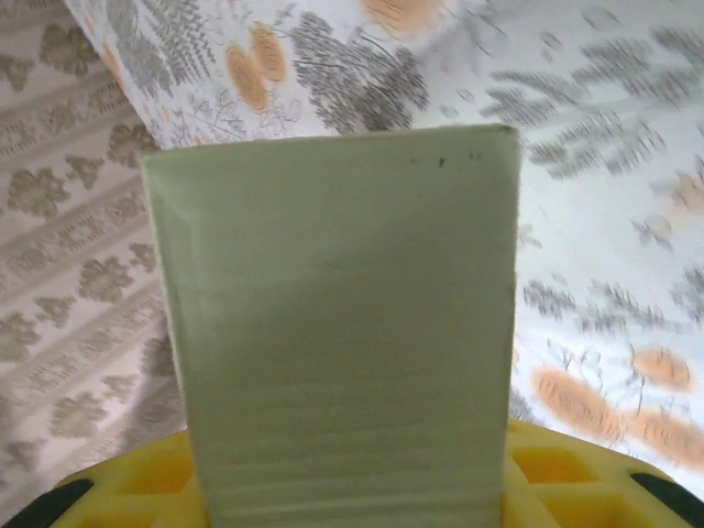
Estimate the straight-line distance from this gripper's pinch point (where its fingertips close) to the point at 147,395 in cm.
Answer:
64.7

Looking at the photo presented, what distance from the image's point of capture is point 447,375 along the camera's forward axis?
5.8cm

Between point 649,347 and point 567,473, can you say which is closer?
point 567,473

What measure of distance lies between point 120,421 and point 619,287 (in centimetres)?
68.2

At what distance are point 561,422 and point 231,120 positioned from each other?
287mm

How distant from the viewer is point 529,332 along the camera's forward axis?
0.630 feet

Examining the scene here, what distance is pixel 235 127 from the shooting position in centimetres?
31.8

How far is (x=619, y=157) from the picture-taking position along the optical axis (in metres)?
0.116

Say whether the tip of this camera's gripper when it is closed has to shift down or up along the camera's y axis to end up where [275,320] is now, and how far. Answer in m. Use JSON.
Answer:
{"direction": "up", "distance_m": 0.028}

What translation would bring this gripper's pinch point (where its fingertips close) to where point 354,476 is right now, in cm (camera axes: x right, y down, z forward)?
(-0.1, -0.5, -3.3)

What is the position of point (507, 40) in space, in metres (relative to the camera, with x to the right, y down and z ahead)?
(0.044, -0.064, 0.122)

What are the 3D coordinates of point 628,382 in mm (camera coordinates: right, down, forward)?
(105, 45, 163)

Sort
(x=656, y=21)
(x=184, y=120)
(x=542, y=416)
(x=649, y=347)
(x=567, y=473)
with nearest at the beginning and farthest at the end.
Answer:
(x=567, y=473)
(x=656, y=21)
(x=649, y=347)
(x=542, y=416)
(x=184, y=120)

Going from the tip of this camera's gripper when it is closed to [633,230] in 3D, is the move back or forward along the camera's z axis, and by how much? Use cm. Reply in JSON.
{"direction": "forward", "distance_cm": 3.3}

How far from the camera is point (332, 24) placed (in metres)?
0.173

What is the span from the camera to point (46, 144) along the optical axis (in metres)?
0.565

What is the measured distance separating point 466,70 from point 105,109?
0.617 meters

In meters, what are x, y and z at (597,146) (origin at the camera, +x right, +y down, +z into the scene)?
(0.068, -0.033, 0.120)

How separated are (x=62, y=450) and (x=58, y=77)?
1.663 feet

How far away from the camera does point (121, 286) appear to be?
0.615 m

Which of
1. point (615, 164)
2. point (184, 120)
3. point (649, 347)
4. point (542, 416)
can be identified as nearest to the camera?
point (615, 164)

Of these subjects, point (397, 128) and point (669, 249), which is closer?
point (669, 249)

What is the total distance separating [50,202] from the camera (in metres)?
0.569

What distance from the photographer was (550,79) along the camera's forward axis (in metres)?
0.119

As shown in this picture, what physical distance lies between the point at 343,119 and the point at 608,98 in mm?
122

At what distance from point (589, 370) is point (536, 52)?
0.127 m
